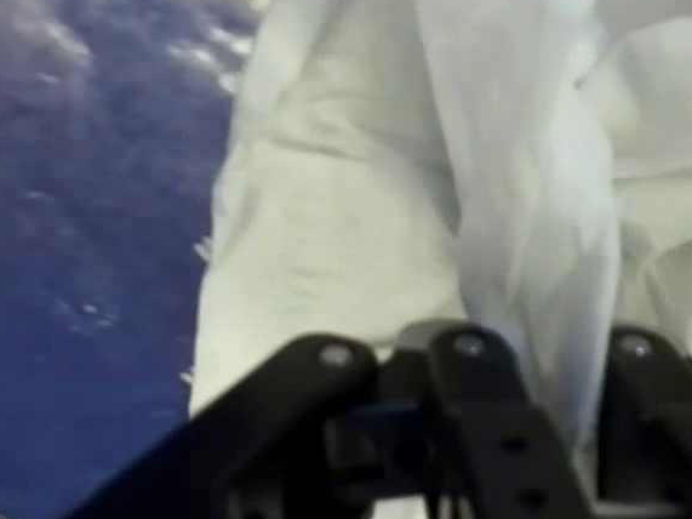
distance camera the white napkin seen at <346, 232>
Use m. 0.167
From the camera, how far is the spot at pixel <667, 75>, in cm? 15.0
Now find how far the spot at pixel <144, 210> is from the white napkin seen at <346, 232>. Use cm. 4.1
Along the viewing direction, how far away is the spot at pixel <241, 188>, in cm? 17.3
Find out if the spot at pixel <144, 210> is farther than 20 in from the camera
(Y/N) N
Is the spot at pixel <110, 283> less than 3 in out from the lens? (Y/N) N
